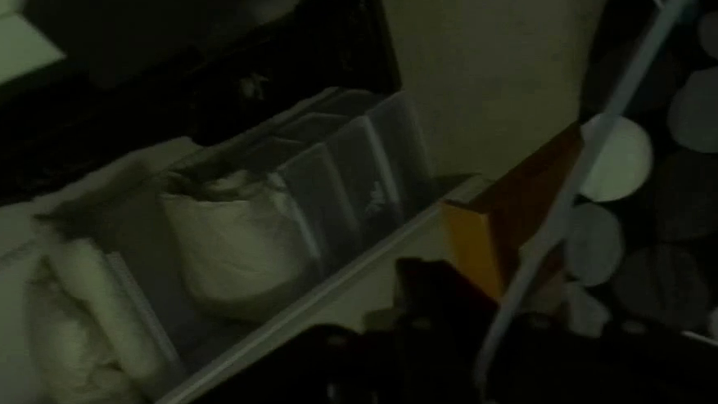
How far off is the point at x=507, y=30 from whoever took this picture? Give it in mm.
1642 mm
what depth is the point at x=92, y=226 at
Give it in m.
1.821 m
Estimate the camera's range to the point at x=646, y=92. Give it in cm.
77.5 cm
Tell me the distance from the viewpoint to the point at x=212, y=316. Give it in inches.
80.5 in
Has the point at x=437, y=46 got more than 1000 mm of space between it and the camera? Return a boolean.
True
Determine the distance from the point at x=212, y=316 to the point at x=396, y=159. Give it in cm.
83.4 cm
